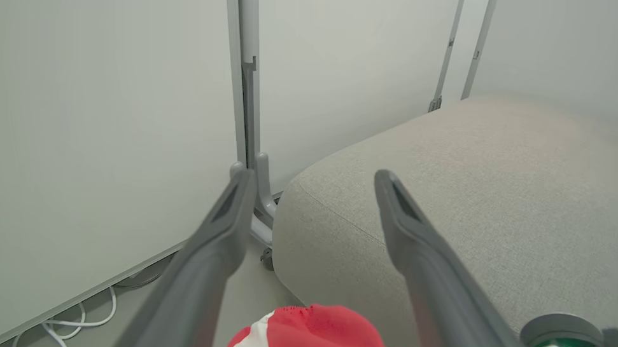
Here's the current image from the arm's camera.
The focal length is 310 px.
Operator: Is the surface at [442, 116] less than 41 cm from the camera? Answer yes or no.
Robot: No
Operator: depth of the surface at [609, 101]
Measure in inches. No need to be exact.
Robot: 41 in
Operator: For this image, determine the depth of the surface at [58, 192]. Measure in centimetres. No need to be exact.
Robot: 56 cm
